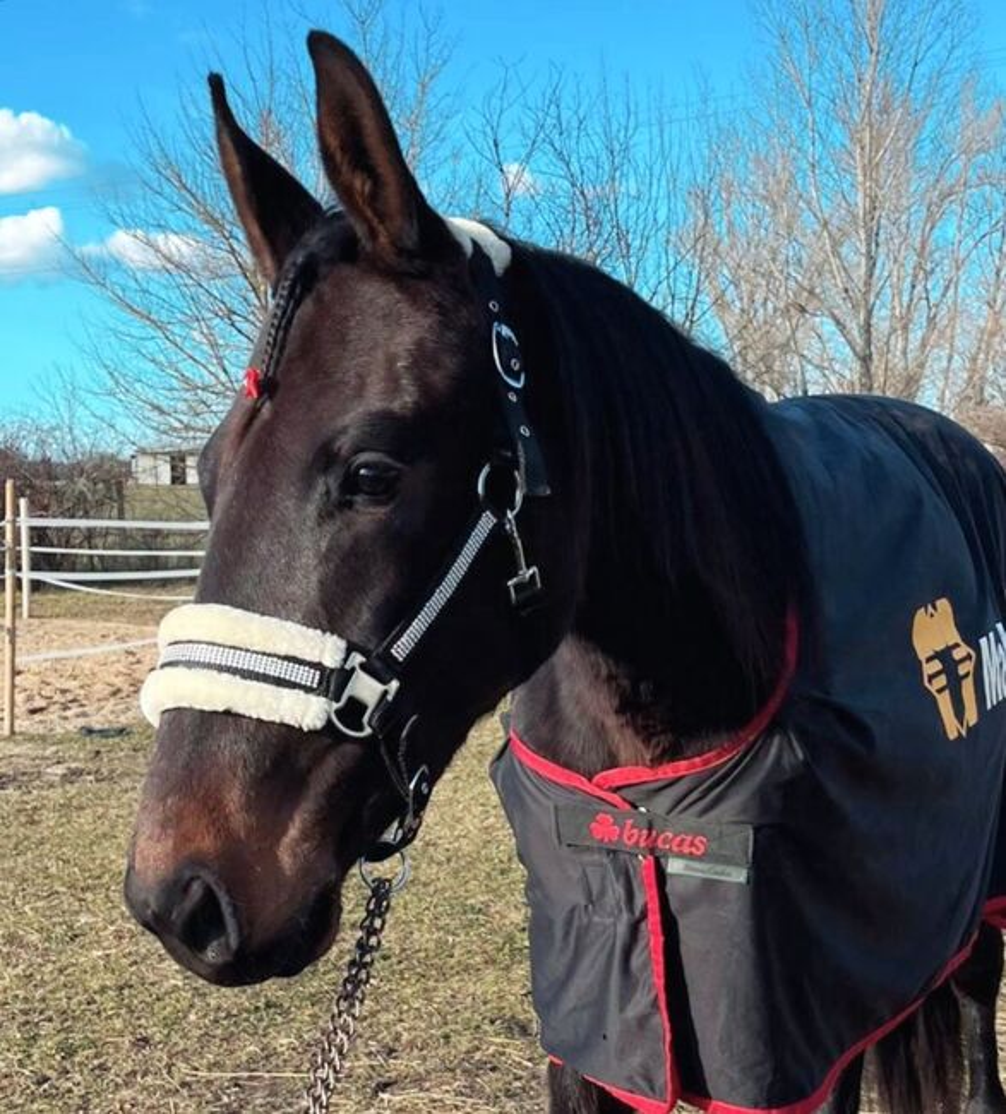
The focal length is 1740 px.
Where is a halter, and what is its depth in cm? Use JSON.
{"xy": [326, 658], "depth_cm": 129.1}
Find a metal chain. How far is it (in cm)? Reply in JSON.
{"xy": [348, 1001], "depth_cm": 155.5}
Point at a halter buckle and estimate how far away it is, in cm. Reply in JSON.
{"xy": [360, 698], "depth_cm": 130.7}
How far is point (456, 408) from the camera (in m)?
1.364
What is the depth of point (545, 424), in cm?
145.1
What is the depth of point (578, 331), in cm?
151.2
